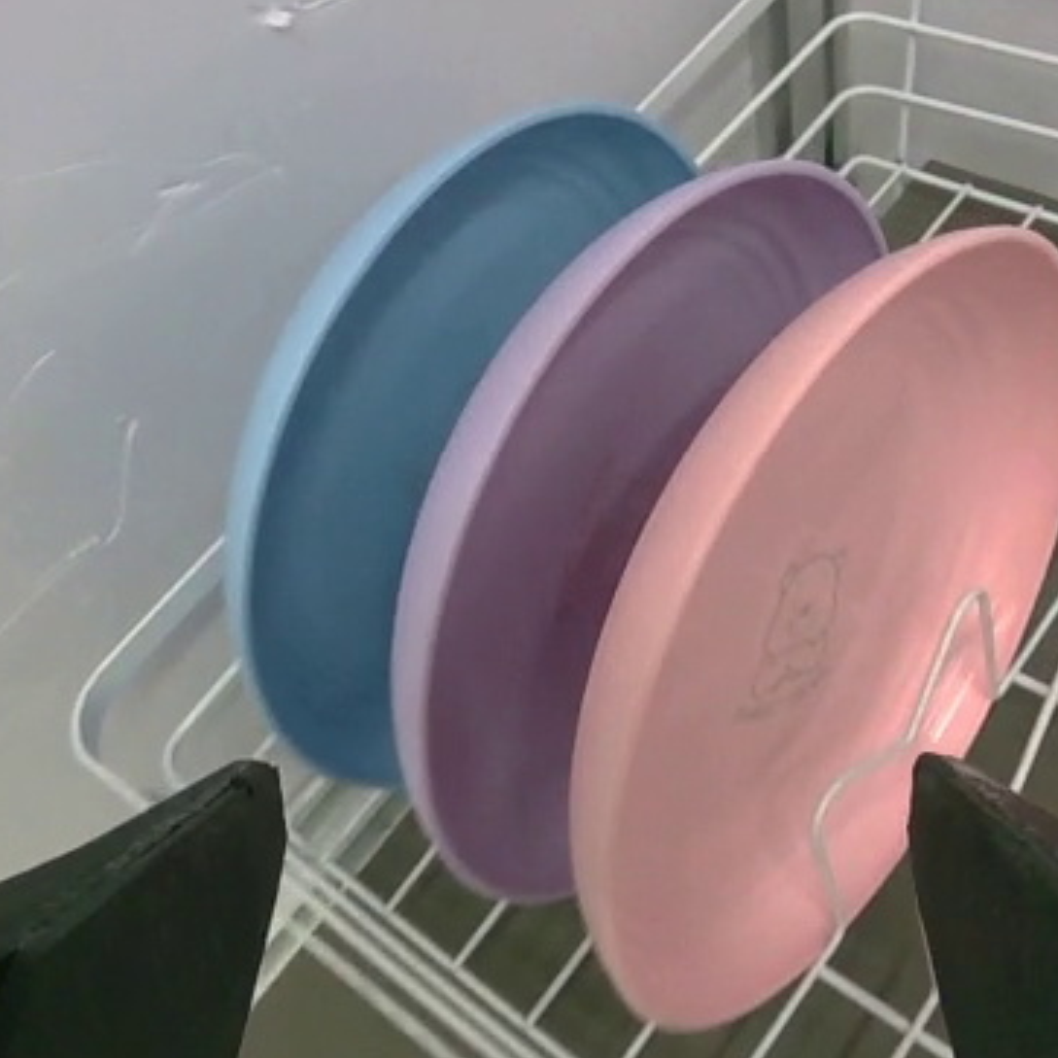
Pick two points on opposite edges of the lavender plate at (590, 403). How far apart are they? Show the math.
Actual size ≈ 15.8 cm
Edges: (429, 830), (753, 164)
Size in the image = sqrt((753 - 429)^2 + (830 - 164)^2) = 741 px
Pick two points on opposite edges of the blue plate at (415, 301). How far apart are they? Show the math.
Actual size ≈ 16.0 cm
Edges: (265, 713), (558, 110)
Size in the image = sqrt((558 - 265)^2 + (713 - 110)^2) = 670 px
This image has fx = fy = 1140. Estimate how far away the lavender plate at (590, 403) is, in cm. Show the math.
Distance = focal length * actual size / size in the image = 1140 * 15.8 / 741 = 24.3 cm
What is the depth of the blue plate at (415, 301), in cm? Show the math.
Distance = focal length * actual size / size in the image = 1140 * 16.0 / 670 = 27.2 cm
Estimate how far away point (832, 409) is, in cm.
23.6
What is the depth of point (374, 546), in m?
0.302
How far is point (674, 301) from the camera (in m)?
0.266
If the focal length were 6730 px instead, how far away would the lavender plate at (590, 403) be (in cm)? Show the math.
Distance = focal length * actual size / size in the image = 6730 * 15.8 / 741 = 143.5 cm
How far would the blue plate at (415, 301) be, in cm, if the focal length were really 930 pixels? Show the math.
Distance = focal length * actual size / size in the image = 930 * 16.0 / 670 = 22.2 cm
